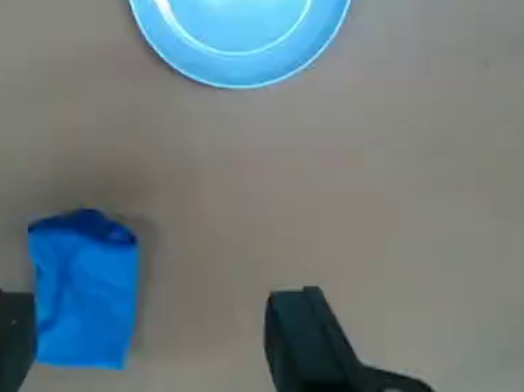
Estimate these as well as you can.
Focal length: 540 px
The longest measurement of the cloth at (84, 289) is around 15.3 cm.
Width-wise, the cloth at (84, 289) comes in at 9.5 cm.
